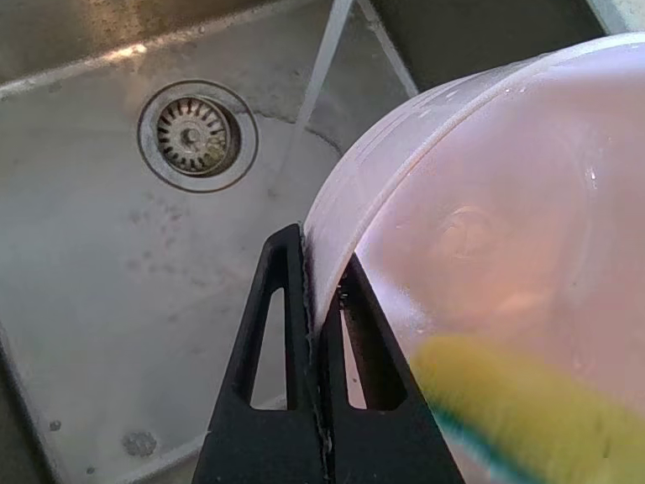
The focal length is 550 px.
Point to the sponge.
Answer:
(568,456)

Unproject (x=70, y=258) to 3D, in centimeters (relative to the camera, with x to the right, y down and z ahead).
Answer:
(-22.4, 1.4, 46.2)

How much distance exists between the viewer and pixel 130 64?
0.530 meters

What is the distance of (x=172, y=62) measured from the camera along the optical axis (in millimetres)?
544

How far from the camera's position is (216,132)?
53.9 centimetres

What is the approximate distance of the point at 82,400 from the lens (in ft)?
1.403

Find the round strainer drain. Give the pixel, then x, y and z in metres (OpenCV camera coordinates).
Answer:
[197, 135], at (-0.124, -0.105, 0.533)

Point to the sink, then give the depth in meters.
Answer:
(48, 297), 0.446 meters

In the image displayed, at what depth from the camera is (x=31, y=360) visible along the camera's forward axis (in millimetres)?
428

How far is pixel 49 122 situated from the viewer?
491mm

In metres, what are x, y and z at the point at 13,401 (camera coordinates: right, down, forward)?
(-0.255, 0.131, 0.415)

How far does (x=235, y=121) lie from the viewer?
0.547m

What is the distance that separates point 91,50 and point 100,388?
31.7 cm

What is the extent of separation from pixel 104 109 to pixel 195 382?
27.5cm

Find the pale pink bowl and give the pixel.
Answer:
(550, 213)

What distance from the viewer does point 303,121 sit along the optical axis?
1.820 ft

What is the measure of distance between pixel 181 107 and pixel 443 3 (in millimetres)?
253

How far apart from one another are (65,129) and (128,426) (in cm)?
28.1
